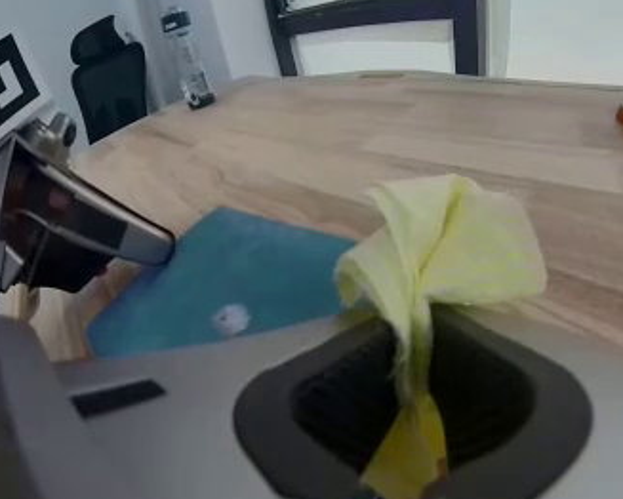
the cloth @ x=444, y=237/the spot at x=574, y=172 closer to camera = the cloth @ x=444, y=237
farther from lens, the spot at x=271, y=71 or the spot at x=343, y=233 = the spot at x=271, y=71
the spot at x=197, y=88 camera range = 0.687 m
measured depth of the spot at x=437, y=212 = 0.103 m
sensor-to-spot at x=406, y=21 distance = 0.703 m
sensor-to-spot at x=442, y=292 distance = 0.097 m
3D dist the cloth @ x=444, y=237 to the spot at x=574, y=172 = 0.178 m
